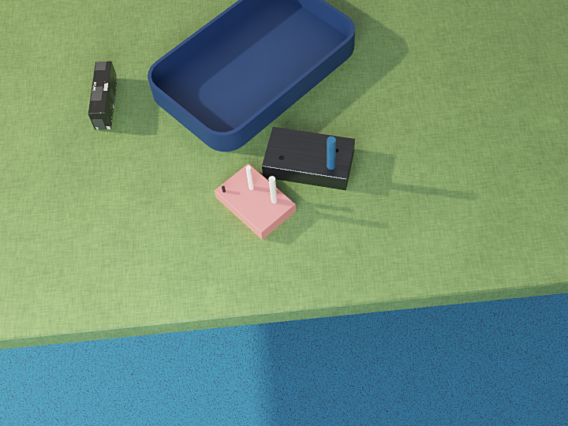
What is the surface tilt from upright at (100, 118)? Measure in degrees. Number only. 0
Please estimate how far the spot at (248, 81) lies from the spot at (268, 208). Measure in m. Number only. 0.21
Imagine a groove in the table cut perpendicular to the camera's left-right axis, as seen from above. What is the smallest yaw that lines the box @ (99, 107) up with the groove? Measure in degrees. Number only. 4
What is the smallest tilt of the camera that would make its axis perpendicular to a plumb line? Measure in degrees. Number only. 59
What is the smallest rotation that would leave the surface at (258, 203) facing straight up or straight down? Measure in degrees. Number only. 0
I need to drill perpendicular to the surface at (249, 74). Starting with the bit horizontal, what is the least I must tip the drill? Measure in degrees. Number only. 90
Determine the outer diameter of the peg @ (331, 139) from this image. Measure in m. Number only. 0.01
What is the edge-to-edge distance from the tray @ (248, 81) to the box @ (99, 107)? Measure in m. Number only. 0.05
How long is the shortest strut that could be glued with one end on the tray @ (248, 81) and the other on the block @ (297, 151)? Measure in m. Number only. 0.02
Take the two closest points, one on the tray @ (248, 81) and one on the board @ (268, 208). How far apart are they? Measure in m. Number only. 0.04
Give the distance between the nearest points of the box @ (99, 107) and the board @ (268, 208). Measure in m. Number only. 0.18
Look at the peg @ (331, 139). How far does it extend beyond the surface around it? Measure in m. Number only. 0.05
